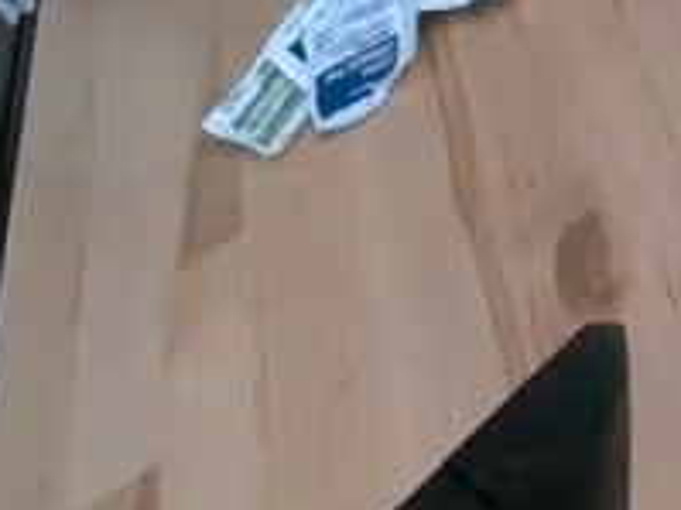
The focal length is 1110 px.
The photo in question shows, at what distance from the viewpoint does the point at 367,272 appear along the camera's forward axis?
13.62 inches

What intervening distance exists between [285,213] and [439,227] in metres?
0.073

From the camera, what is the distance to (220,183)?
42.3cm

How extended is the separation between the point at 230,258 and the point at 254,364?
49mm

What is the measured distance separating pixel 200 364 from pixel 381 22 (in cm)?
12.9

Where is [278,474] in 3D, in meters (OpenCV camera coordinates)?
(-0.016, 0.062, 0.333)

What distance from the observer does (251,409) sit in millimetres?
354

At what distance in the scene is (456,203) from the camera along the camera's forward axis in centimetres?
33.1

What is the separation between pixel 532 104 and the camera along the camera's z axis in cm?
32.8

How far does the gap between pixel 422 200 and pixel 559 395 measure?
0.259 metres

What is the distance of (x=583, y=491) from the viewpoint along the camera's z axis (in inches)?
2.77

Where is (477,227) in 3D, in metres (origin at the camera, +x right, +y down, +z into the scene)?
(0.040, -0.008, 0.321)

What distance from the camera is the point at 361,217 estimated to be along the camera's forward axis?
35.8 centimetres

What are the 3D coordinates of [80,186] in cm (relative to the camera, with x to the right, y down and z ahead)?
(-10.4, -2.9, 49.3)

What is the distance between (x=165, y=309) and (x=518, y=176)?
14.7cm

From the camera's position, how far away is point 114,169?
48.1 centimetres

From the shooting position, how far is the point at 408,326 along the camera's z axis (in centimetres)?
32.2
